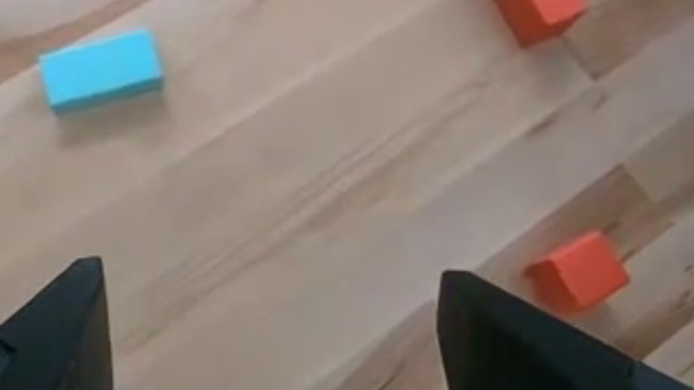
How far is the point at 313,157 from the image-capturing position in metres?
0.380

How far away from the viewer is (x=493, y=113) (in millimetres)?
405

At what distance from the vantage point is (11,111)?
35.5 centimetres

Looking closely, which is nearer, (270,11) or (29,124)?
(29,124)

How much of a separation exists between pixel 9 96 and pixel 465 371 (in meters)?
0.335

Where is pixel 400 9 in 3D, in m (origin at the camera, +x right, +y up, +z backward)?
(0.030, 0.107, -0.410)

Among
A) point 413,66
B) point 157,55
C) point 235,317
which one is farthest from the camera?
point 413,66

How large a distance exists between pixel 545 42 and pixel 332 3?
0.413 ft

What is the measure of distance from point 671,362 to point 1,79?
0.386 m

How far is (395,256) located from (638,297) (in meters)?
0.133

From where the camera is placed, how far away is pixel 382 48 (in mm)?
402

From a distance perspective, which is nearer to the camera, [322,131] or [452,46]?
[322,131]

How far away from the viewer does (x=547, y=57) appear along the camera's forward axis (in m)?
0.420

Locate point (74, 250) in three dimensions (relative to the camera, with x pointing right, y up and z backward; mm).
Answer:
(-139, -28, -345)

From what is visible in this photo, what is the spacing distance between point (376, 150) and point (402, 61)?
0.056m

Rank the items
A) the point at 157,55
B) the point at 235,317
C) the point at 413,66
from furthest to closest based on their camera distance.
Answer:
the point at 413,66, the point at 157,55, the point at 235,317

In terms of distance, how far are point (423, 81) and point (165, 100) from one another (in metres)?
0.144

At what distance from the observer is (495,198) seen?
0.393 meters

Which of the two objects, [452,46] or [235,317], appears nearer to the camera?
[235,317]

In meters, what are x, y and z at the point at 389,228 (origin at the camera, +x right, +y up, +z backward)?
(0.021, -0.018, -0.378)

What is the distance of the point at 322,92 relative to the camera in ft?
1.278

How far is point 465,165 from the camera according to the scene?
0.395 metres

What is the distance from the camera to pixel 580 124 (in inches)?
16.26
